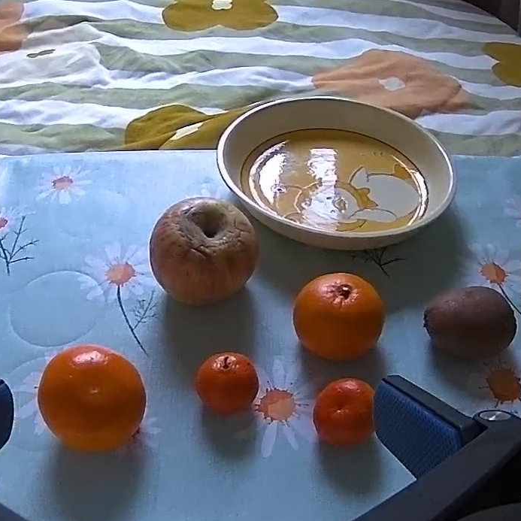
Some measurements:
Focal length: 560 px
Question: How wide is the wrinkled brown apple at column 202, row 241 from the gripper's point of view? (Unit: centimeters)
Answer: 7.0 cm

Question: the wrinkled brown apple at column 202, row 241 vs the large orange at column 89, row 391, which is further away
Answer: The wrinkled brown apple

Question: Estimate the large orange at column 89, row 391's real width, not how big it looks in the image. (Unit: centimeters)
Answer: 6.0 cm

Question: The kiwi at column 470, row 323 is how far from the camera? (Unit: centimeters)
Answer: 32.6 cm

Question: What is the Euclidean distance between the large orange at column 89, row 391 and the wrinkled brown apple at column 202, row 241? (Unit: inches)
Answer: 4.7 in

